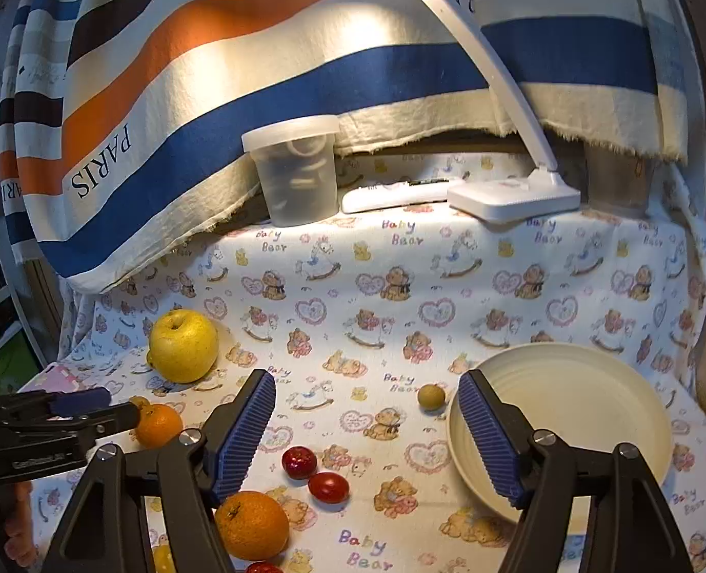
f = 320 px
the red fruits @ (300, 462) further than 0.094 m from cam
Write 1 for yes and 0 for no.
1

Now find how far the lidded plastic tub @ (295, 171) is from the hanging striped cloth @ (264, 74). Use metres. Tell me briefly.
About 0.150 m, straight-line.

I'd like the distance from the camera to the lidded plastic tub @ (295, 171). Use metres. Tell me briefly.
It's about 0.292 m away.

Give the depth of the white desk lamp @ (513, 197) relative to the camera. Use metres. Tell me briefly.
Around 0.238 m.

